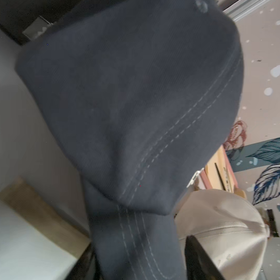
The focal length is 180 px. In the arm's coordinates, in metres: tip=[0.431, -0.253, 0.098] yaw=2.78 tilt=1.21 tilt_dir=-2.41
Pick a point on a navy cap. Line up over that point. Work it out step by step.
Navy cap: at (131, 105)
Going straight down, the gripper lands at: (64, 246)
Offset right in the picture ≈ -0.044 m, after correcting for the viewing angle (in raw pixels, the point is right of the landing spot)
Offset up in the picture ≈ 0.044 m
Picture right, in the arm's axes = (cos(yaw), sin(yaw)) = (cos(2.78), sin(2.78)) = (-0.935, 0.354)
Picture up, in the arm's axes = (-sin(yaw), cos(yaw)) = (-0.354, -0.935)
Move = offset right × picture right + offset up × picture up = -0.044 × (-0.935, 0.354) + 0.044 × (-0.354, -0.935) = (0.026, -0.057) m
New position = tip + move = (0.431, -0.253) + (0.026, -0.057) = (0.457, -0.310) m
Length of the move = √(0.026² + (-0.057)²) = 0.063 m
Lined up already (within 0.02 m)? 0.063 ≥ 0.02, so no
